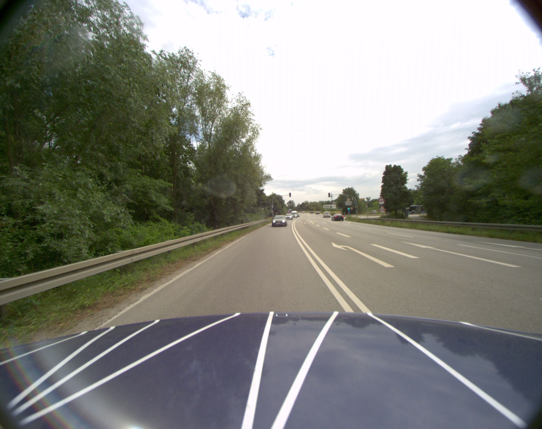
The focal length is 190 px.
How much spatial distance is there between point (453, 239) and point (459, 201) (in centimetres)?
1790

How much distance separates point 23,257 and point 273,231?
1569cm

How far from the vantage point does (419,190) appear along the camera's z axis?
3530 centimetres

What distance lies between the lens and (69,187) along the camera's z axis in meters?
6.03

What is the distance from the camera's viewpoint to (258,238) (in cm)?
1369

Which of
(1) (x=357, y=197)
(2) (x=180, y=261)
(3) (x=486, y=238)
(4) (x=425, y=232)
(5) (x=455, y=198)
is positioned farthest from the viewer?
(1) (x=357, y=197)

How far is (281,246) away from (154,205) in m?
7.59

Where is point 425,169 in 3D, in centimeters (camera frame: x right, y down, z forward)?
(2487, -767, 3089)

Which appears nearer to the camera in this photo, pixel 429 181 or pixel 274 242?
pixel 274 242

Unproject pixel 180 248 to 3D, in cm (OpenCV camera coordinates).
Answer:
(-322, 111, 673)

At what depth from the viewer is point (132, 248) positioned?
25.3 feet

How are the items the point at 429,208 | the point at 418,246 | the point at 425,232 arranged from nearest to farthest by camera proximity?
the point at 418,246 → the point at 425,232 → the point at 429,208

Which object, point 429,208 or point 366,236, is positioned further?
point 429,208

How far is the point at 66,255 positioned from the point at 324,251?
27.7 feet

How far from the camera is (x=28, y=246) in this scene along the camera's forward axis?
4188mm

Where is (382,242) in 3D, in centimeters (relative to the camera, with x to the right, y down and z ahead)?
(618, 144, 1069)

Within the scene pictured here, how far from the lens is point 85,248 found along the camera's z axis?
569cm

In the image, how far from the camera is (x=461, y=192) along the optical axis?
2417 cm

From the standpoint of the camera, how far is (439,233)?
14.5m

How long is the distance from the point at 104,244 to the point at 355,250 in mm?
10010

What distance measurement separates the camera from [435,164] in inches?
1184

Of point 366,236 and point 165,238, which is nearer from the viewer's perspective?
point 165,238

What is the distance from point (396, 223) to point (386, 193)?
19.0m
